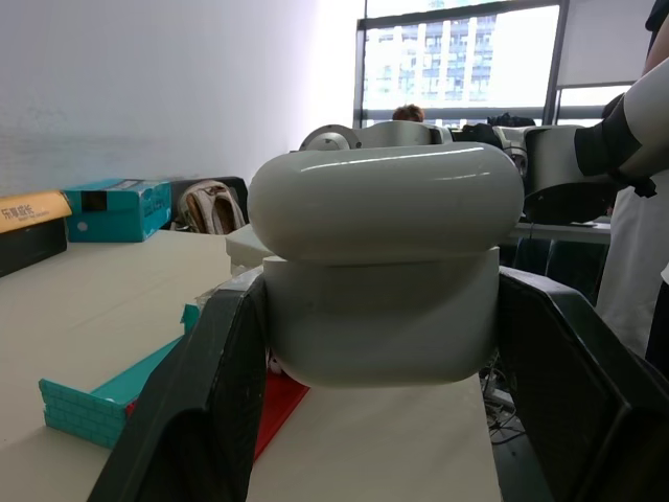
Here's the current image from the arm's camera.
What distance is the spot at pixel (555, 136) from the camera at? 31 centimeters
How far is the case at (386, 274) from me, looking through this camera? 8 centimeters
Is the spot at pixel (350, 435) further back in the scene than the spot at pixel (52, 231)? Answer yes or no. no
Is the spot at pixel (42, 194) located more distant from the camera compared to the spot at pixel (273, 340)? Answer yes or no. yes
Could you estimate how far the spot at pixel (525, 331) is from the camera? 8 centimeters
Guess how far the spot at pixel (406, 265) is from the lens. 8 centimeters
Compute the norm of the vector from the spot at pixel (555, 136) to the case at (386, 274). 30 centimeters
